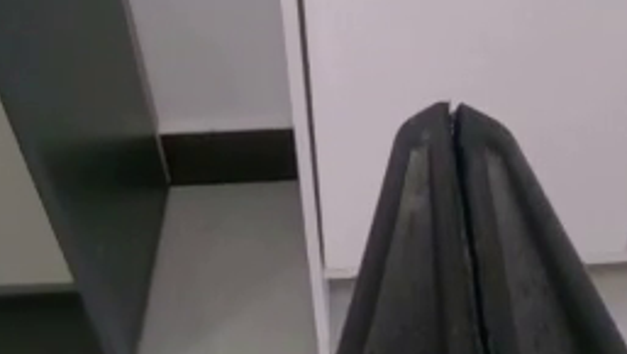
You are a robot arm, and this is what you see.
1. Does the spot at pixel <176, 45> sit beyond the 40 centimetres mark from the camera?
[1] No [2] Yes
[2]
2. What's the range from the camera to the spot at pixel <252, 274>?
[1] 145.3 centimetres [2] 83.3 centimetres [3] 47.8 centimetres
[2]
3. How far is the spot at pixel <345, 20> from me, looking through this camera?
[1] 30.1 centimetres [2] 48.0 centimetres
[2]
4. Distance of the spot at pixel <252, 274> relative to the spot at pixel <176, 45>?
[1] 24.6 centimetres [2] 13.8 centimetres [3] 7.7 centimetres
[1]
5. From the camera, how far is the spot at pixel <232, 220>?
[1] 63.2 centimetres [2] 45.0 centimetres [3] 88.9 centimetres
[3]
